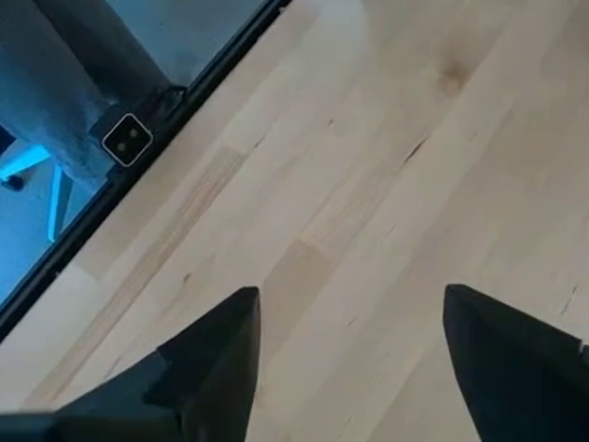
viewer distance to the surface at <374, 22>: 51 centimeters.
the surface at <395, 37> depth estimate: 49 centimeters.
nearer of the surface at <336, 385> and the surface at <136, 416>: The surface at <136, 416>.
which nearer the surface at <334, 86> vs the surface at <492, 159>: The surface at <492, 159>.
